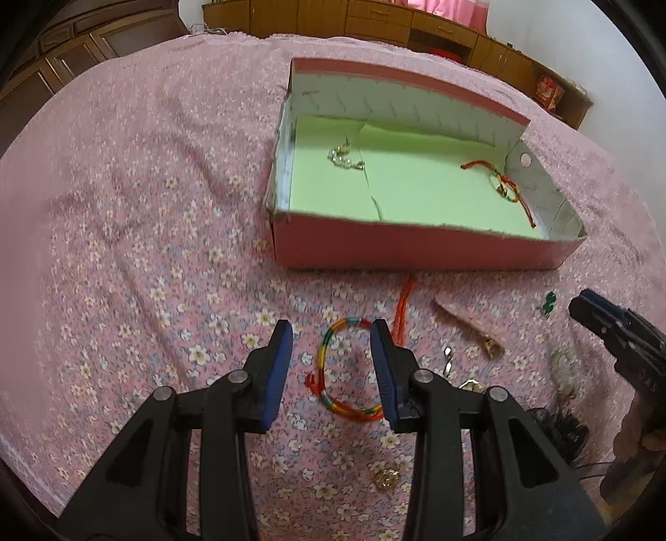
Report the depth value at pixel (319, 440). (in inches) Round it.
Somewhere near 4 in.
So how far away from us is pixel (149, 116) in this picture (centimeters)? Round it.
26 cm or so.
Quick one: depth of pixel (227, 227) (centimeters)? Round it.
17 cm from the camera.
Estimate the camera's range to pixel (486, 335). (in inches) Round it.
Its depth is about 6 in.
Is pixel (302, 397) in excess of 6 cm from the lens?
Yes
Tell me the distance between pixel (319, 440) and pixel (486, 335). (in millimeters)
Estimated: 125 mm.
